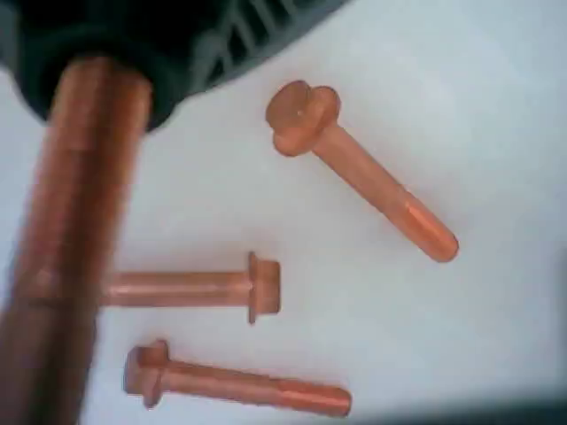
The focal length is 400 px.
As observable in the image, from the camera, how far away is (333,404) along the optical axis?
179 millimetres

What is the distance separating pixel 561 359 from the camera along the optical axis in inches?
7.54

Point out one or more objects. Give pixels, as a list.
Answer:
- black sleeve (168, 62)

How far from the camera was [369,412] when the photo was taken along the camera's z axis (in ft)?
0.594

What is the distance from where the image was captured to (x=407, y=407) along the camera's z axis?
0.596 ft

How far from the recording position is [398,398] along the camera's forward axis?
184 millimetres

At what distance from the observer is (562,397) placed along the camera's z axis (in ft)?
0.596

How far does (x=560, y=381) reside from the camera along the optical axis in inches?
7.32
